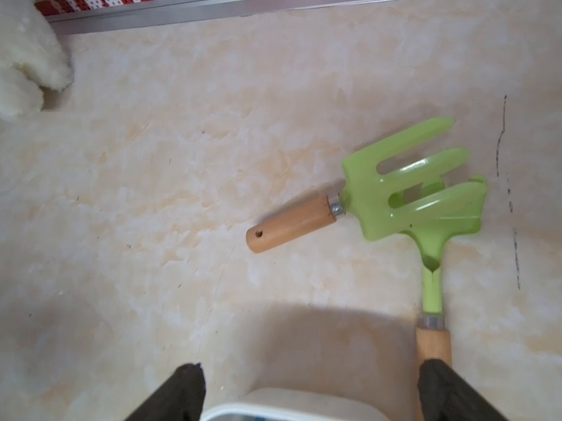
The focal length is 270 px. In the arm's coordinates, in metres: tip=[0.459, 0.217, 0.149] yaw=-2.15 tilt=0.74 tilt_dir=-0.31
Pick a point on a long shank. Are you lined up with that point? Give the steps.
Long shank: pixel (431, 286)
Spot straight below the gripper: (348, 338)
Gap right in the picture ≈ 0.065 m
Gap up in the picture ≈ 0.038 m
Picture right, in the arm's axes = (cos(yaw), sin(yaw)) = (cos(-2.15), sin(-2.15)) = (-0.547, -0.837)
Picture up, in the arm's axes = (-sin(yaw), cos(yaw)) = (0.837, -0.547)
Move = gap right · picture right + gap up · picture up = 0.065 · (-0.547, -0.837) + 0.038 · (0.837, -0.547) = (-0.004, -0.075) m
Target = tip + move = (0.459, 0.217) + (-0.004, -0.075) = (0.455, 0.142) m
Length of the move = √((-0.004)² + (-0.075)²) = 0.075 m
Lined up (within 0.02 m)? 0.075 ≥ 0.02, so no
